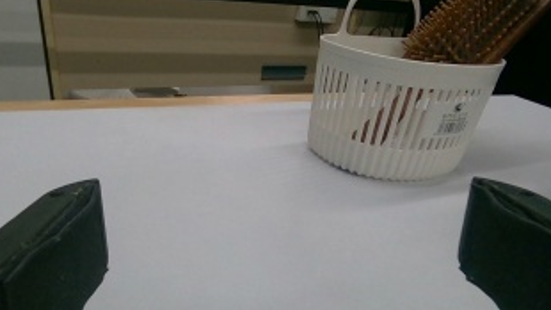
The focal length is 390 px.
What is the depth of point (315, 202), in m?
0.287
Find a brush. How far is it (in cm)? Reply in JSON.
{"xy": [477, 15], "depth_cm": 34.2}
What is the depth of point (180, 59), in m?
1.461
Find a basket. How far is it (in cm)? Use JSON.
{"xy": [397, 109], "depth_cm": 29.2}
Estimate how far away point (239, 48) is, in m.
1.525
